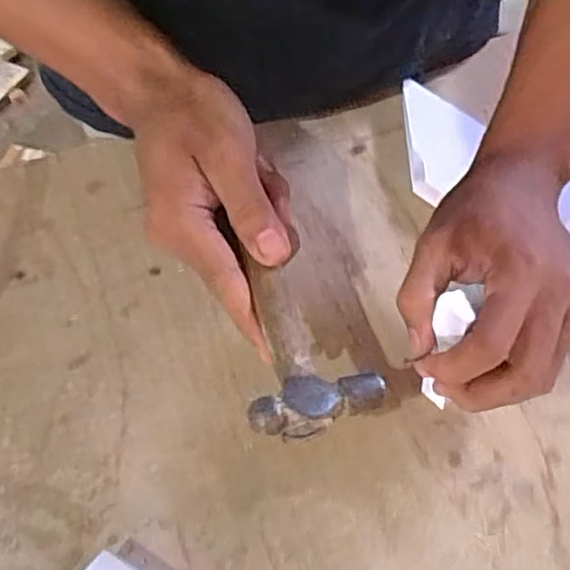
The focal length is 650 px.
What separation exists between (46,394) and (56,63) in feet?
0.624

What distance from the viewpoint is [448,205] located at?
33.8cm

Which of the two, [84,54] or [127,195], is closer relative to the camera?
[84,54]

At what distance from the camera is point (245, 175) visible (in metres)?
0.346

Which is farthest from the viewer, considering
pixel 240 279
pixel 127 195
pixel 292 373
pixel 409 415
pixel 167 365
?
pixel 127 195

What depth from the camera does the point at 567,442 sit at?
1.173 feet

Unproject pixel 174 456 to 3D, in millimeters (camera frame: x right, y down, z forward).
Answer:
(-63, 104, 391)

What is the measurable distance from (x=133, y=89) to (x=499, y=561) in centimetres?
32.1

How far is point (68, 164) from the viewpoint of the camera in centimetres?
53.3

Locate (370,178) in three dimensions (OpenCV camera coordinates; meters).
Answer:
(0.066, -0.075, 0.490)

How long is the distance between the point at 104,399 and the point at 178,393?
0.045 metres

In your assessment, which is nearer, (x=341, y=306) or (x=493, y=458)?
(x=493, y=458)

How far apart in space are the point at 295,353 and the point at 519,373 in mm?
109

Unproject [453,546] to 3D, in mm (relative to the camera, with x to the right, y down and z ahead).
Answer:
(93, 146, 335)

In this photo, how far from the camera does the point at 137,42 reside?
0.379 metres

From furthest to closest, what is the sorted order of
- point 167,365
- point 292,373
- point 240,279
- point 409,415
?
point 167,365 → point 409,415 → point 240,279 → point 292,373

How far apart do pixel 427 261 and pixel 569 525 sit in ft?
0.559

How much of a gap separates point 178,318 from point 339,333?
106 millimetres

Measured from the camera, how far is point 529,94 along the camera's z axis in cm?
33.6

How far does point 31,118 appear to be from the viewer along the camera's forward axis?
1716mm

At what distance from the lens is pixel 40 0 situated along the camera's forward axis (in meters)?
0.382

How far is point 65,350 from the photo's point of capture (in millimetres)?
441

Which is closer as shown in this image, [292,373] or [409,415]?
[292,373]
